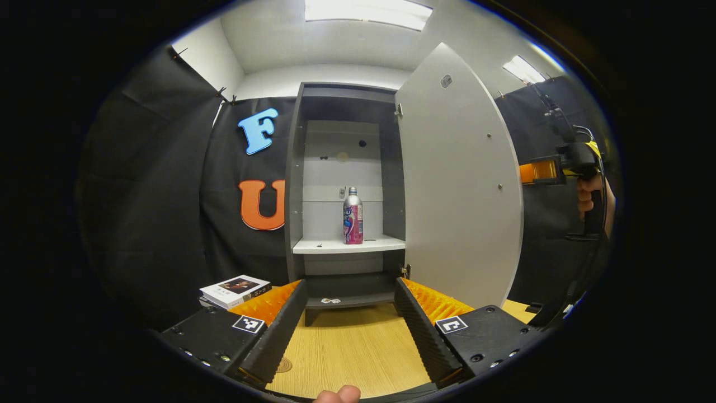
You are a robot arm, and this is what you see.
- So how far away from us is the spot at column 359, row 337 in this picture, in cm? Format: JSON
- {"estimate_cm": 39.4}
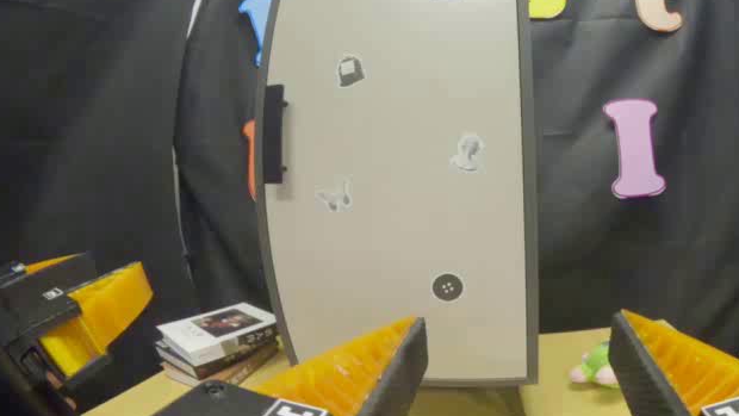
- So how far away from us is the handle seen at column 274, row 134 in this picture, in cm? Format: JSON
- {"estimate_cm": 51.2}
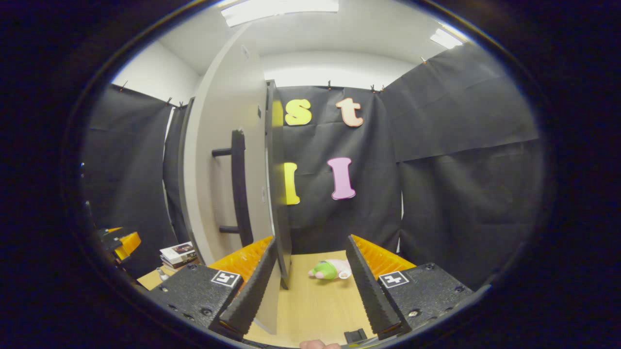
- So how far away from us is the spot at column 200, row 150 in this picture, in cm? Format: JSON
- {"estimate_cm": 12.1}
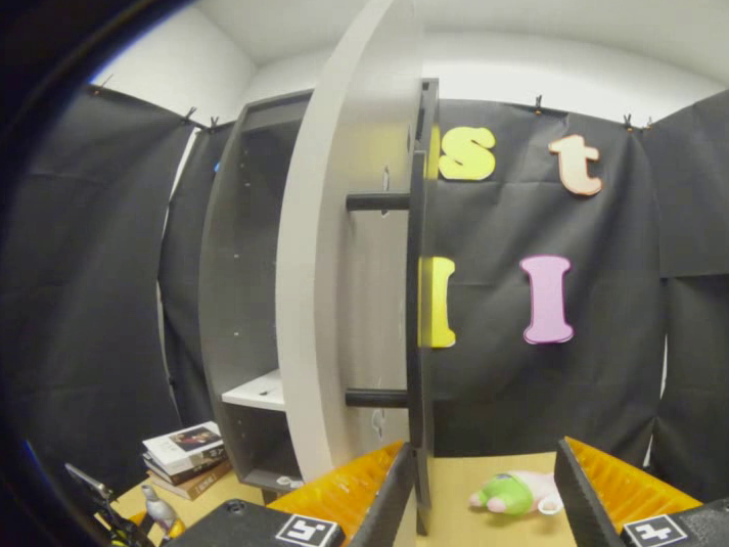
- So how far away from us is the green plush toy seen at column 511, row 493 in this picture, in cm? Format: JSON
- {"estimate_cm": 40.9}
